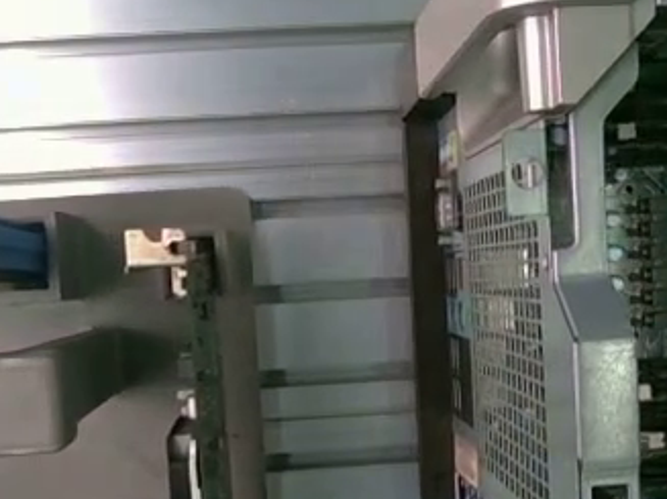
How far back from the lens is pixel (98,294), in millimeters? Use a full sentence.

The estimated depth of pixel (98,294) from the camera is 364 millimeters.

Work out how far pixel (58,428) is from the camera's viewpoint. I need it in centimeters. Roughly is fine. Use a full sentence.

In camera coordinates, pixel (58,428) has a depth of 23 centimeters.

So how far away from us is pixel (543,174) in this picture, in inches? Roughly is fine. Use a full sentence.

The estimated depth of pixel (543,174) from the camera is 9 inches.

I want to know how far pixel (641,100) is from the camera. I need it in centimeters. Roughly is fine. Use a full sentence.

The range from the camera to pixel (641,100) is 37 centimeters.

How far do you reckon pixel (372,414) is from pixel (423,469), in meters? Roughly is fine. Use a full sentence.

distance from pixel (372,414) to pixel (423,469) is roughly 0.04 meters

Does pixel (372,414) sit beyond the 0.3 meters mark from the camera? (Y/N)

Y

